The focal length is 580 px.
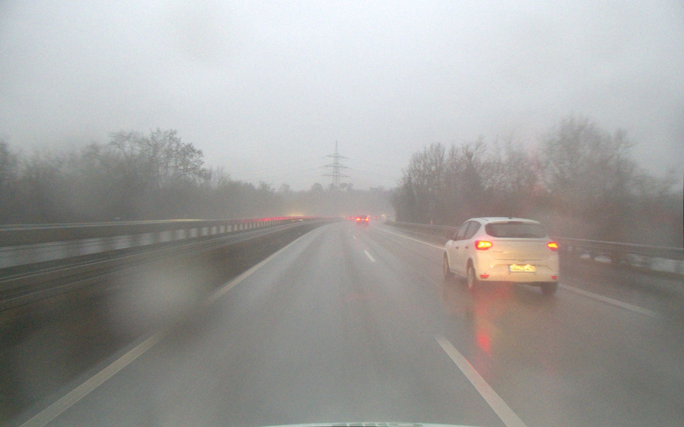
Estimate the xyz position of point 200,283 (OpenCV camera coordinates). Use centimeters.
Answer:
(-308, 146, 1204)

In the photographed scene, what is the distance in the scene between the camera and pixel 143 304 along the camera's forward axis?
937cm

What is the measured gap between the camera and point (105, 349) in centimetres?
629

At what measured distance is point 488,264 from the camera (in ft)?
33.8

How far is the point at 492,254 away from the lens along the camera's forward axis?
1035 centimetres

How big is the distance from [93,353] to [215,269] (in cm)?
869

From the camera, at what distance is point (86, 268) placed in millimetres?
7911

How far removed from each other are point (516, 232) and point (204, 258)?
10.0 meters

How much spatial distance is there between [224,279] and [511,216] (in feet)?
20.8

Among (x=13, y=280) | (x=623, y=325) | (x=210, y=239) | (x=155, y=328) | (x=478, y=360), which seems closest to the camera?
(x=478, y=360)

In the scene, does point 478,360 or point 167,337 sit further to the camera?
point 167,337

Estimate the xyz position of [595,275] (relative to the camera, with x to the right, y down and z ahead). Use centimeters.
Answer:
(428, 108, 992)

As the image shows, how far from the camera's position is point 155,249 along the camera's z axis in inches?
491

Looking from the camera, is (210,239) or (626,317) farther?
(210,239)

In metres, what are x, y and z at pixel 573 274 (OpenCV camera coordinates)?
(3.95, 1.07, 10.08)

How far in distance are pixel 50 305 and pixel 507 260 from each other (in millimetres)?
7558

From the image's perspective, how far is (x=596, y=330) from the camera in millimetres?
9877

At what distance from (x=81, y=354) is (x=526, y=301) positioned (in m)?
7.06

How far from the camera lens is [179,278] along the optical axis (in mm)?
12807

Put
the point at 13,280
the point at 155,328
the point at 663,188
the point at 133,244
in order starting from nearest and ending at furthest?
the point at 13,280
the point at 155,328
the point at 133,244
the point at 663,188

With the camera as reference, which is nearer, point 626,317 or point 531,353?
point 626,317

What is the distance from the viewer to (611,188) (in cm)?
3463

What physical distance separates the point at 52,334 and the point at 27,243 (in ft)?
3.59
